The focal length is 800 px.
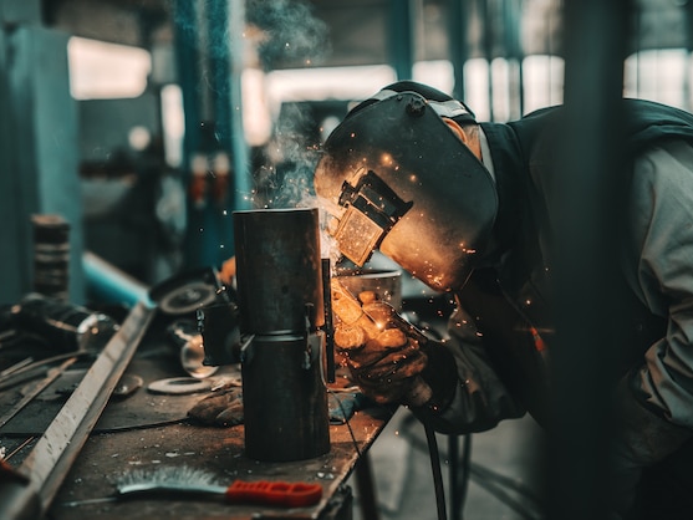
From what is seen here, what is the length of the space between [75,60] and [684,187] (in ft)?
41.7

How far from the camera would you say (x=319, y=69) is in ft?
52.5

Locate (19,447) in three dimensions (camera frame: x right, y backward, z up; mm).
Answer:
(-739, -1825, -423)

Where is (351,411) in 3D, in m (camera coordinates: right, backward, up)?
(0.01, -2.07, -0.39)

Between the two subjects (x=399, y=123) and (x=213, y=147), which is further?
(x=213, y=147)

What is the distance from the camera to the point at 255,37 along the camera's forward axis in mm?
6449

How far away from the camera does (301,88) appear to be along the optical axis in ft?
48.4

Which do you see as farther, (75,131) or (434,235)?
(75,131)

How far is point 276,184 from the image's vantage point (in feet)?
8.38

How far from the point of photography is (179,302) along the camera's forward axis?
3.19 metres

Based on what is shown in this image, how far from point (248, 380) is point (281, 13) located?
247cm

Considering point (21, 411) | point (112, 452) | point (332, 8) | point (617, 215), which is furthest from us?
point (332, 8)

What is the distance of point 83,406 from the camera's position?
201cm

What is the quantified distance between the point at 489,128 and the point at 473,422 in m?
0.84

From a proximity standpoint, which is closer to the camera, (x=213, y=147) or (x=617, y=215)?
(x=617, y=215)

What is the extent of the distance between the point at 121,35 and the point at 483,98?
6407 mm

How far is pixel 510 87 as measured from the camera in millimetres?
7489

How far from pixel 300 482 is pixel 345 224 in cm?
64

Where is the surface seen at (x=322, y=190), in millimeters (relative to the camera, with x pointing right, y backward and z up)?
(-59, -2026, 174)

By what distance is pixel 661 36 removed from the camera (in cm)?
1486

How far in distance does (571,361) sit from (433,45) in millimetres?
15348

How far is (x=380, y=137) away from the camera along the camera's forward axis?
1.91 m

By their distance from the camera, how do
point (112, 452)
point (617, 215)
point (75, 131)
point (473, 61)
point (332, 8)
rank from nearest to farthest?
point (617, 215) → point (112, 452) → point (75, 131) → point (473, 61) → point (332, 8)
